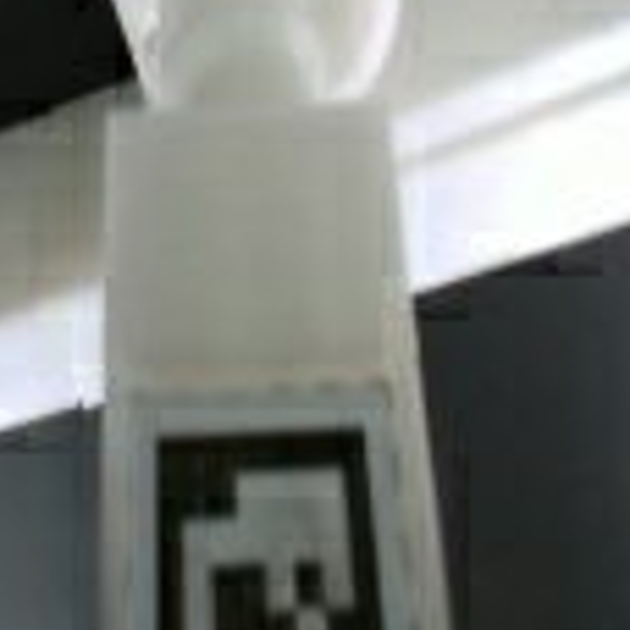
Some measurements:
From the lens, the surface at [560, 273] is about 0.22 m away.
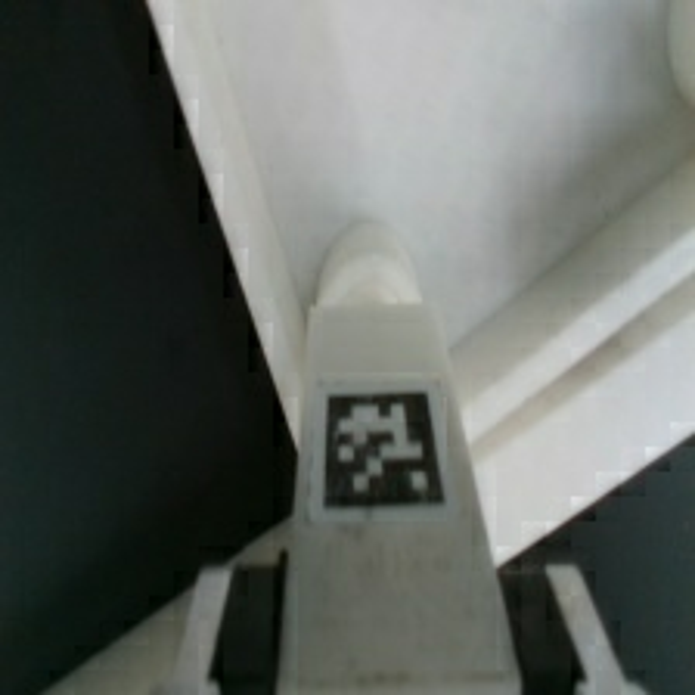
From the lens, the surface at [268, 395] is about 0.17 m away.
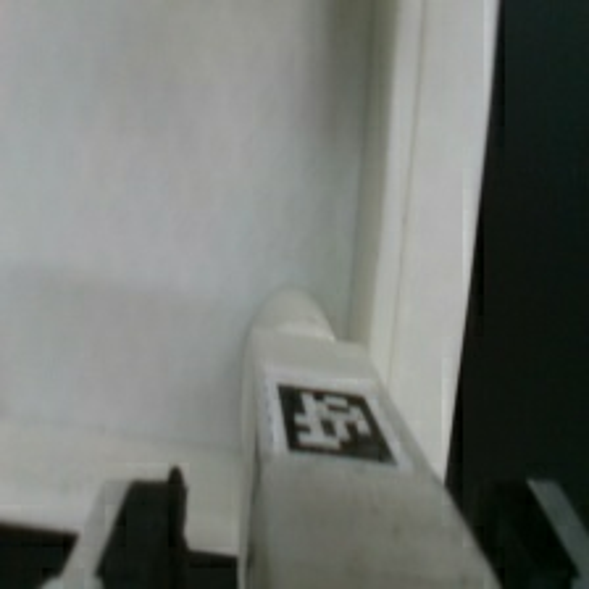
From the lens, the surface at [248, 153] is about 0.14 m away.
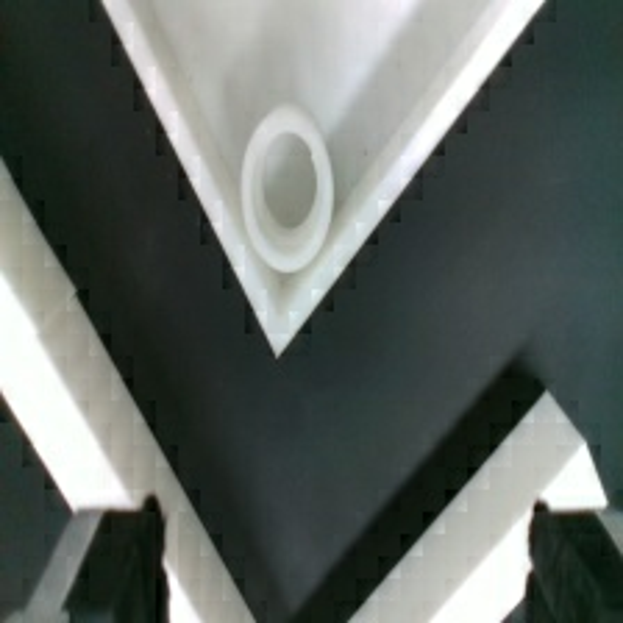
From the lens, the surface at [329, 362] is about 0.20 m away.
